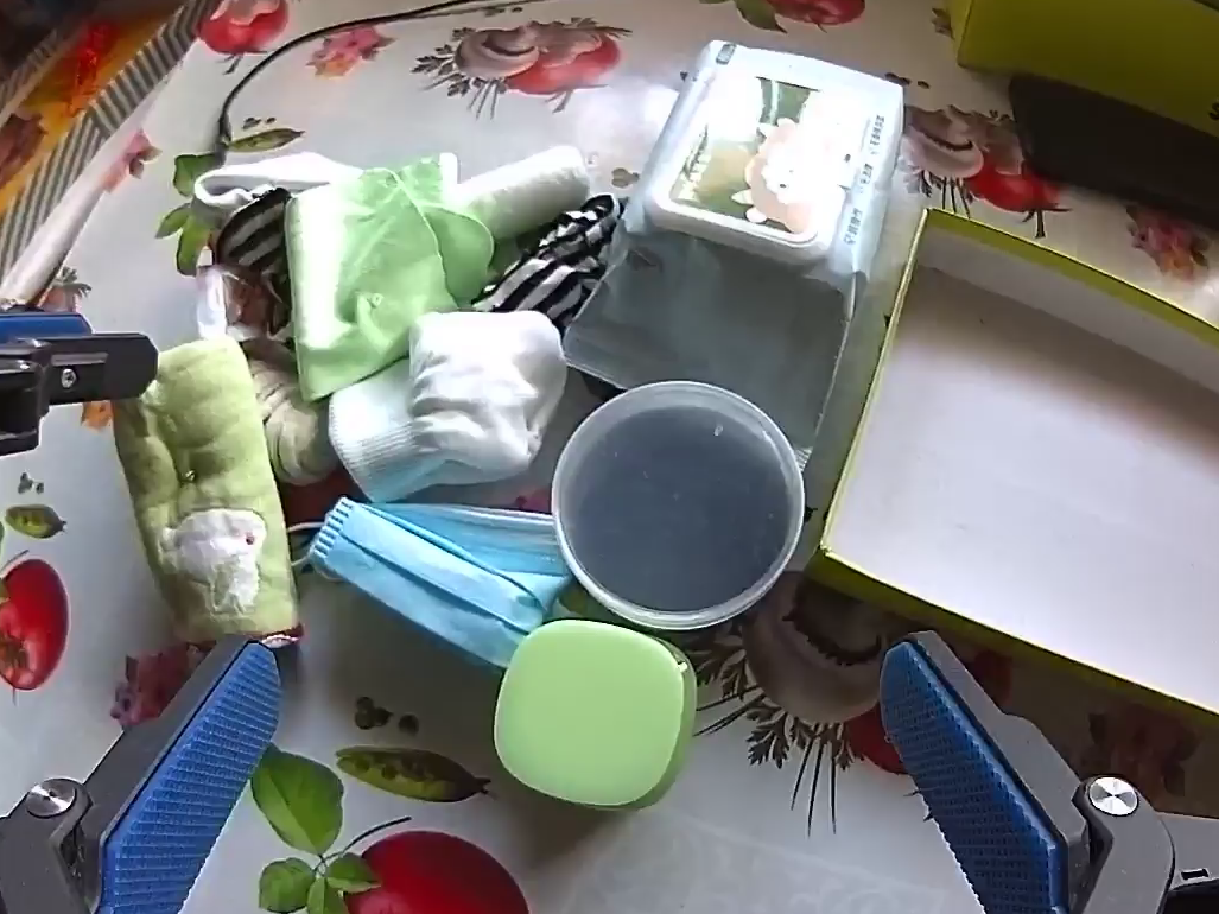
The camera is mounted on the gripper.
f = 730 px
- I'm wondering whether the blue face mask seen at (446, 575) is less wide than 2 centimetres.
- no
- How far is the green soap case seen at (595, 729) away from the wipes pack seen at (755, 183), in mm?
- I'd say 179 millimetres.
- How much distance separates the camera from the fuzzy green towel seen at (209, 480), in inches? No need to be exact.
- That's 9 inches.
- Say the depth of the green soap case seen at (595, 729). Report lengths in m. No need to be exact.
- The camera is 0.18 metres from the green soap case seen at (595, 729).
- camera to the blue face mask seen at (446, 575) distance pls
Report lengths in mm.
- Roughly 228 millimetres.
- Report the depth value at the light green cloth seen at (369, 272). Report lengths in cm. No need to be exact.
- I'd say 26 centimetres.
